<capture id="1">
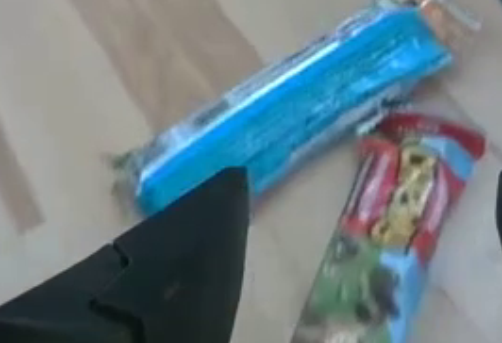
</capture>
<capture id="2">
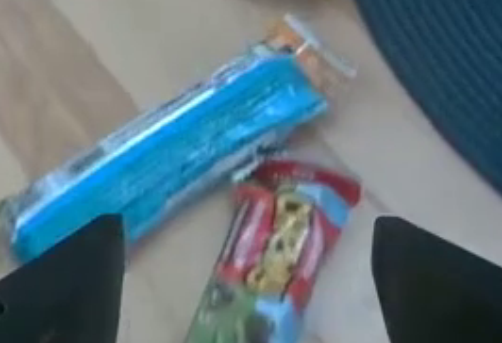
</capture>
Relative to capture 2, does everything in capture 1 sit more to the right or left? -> right
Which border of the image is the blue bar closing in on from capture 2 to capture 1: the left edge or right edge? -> right edge
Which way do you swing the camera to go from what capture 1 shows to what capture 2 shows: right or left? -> right
